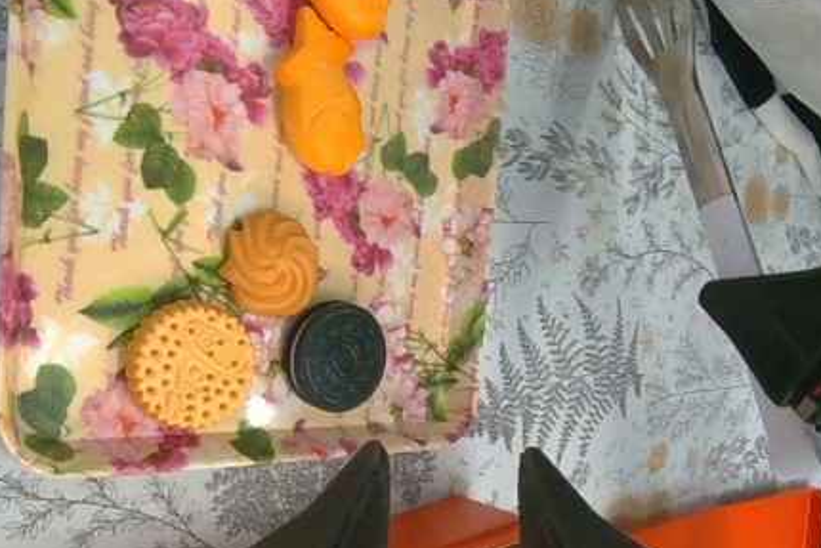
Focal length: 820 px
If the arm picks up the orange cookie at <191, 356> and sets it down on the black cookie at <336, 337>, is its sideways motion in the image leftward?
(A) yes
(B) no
(B) no
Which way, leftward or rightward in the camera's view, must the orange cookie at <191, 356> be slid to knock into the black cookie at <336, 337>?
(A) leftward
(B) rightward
(B) rightward
